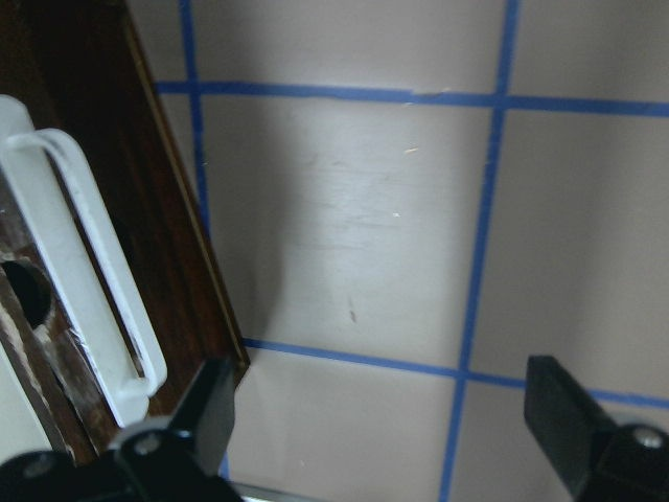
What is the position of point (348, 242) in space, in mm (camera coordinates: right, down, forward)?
(5, -6, 411)

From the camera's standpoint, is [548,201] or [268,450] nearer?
[548,201]

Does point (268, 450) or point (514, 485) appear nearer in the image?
point (514, 485)

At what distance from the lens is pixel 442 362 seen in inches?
17.16

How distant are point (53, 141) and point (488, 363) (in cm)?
36.3

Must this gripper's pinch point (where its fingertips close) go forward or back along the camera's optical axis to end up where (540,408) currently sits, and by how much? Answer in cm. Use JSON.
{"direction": "back", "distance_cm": 2.7}

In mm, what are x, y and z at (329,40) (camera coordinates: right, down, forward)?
(-9, -152, 355)

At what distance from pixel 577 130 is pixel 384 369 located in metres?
0.256

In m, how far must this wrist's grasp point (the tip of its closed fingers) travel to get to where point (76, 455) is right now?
0.205

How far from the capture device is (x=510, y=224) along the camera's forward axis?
379mm

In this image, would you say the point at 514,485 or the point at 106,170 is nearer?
the point at 106,170

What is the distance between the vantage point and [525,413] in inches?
5.73

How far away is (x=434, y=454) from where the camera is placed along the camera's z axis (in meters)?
0.475

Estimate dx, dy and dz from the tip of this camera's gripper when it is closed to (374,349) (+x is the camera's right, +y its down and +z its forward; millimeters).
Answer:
(18, 53, 285)

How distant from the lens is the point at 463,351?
428 mm

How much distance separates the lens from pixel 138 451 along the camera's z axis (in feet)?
0.316

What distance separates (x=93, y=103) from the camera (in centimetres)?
32.0

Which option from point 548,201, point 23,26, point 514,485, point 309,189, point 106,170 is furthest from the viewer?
point 514,485

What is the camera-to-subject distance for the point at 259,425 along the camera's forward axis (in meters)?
0.505

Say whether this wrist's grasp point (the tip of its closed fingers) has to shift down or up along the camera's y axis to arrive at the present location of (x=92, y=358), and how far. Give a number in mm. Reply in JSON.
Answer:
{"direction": "down", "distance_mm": 25}

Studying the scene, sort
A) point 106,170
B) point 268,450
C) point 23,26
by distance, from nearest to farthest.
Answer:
point 23,26, point 106,170, point 268,450

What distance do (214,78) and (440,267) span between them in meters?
0.234

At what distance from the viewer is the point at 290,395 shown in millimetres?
483

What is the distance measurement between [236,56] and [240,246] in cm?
15.6

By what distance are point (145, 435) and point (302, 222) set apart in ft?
1.041

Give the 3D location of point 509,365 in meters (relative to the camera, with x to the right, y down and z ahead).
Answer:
(0.145, 0.101, 0.424)

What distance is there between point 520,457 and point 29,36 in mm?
502
